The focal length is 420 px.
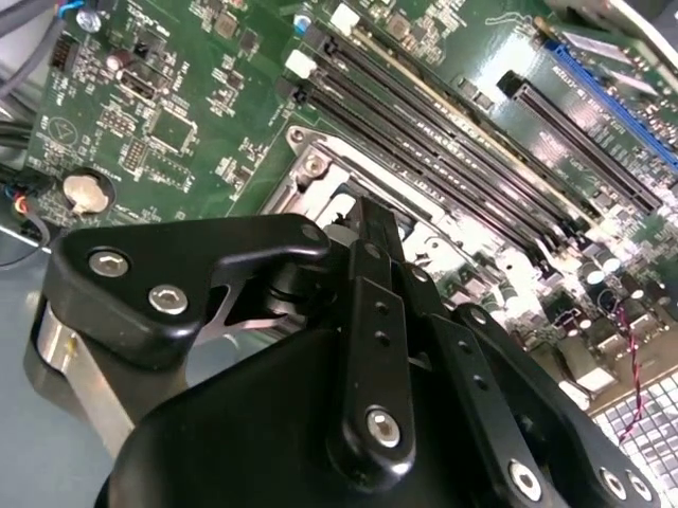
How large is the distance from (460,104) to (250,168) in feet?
0.306

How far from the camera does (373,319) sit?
8.7cm

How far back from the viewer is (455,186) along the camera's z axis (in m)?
0.189

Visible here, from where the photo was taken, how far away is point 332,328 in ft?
0.298

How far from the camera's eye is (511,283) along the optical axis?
0.727ft

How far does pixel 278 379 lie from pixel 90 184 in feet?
0.539

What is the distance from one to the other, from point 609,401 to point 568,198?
11.8cm

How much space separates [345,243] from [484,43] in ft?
0.320

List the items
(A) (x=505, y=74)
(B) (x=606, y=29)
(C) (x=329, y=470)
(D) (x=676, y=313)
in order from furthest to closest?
(D) (x=676, y=313) > (A) (x=505, y=74) > (B) (x=606, y=29) > (C) (x=329, y=470)

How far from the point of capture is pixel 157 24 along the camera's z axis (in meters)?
0.157

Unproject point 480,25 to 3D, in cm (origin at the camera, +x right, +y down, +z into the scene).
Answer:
(5.3, -8.3, 15.4)

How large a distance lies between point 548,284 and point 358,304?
0.558 ft

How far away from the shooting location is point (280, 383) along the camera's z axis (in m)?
0.071

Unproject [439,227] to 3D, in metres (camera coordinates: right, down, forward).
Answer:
(0.048, -0.012, 0.200)

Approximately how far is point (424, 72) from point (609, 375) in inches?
7.22

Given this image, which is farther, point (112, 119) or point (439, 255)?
point (439, 255)

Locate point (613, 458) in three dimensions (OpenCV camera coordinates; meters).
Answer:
(0.055, 0.041, 0.082)

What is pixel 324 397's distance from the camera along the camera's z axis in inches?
2.84

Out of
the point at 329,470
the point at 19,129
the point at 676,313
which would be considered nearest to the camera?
the point at 329,470

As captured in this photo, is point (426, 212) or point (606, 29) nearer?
point (606, 29)

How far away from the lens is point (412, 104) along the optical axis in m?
0.168

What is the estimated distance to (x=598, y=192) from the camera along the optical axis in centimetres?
18.9

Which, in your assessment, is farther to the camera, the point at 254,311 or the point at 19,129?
the point at 19,129
